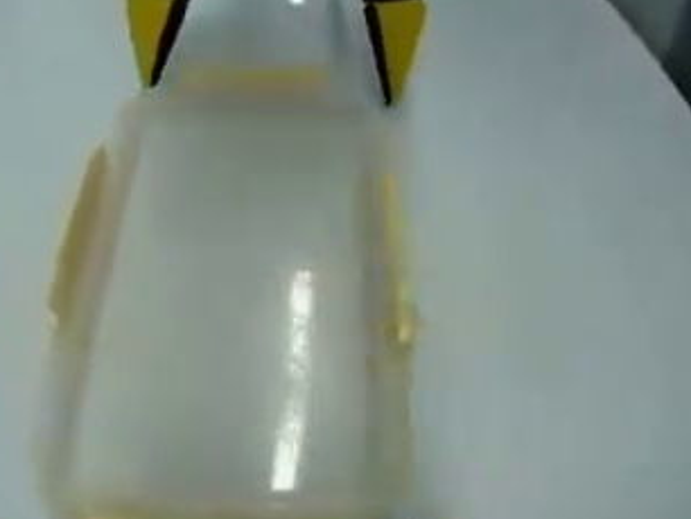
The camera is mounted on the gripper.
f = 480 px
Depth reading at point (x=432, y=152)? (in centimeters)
20.1
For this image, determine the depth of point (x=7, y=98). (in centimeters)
19.9
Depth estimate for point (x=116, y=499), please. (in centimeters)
11.3
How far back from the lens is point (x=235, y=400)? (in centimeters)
13.5
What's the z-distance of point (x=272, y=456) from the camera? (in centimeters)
12.8
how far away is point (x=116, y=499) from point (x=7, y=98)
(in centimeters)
21.3
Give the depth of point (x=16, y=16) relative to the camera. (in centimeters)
24.8
